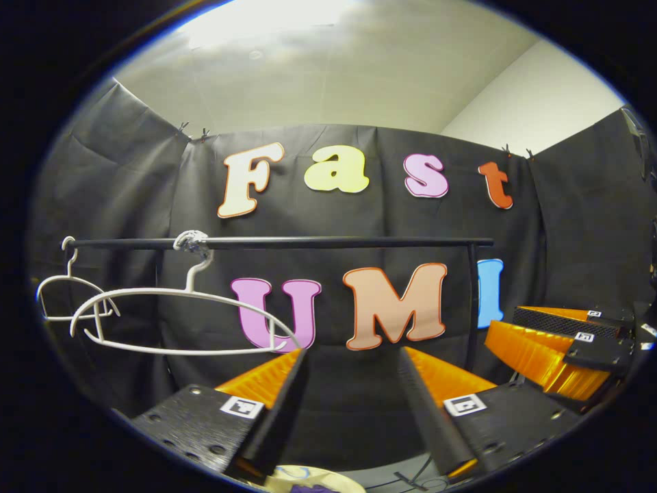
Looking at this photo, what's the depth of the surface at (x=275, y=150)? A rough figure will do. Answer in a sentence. Judging by eye, the surface at (x=275, y=150) is 68 centimetres from the camera.
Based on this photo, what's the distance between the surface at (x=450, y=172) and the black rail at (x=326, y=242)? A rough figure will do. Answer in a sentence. From the surface at (x=450, y=172) to the black rail at (x=326, y=242) it is 61 centimetres.
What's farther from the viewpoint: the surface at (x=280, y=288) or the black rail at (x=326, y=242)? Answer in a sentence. As for the surface at (x=280, y=288) and the black rail at (x=326, y=242), the farther away is the surface at (x=280, y=288).
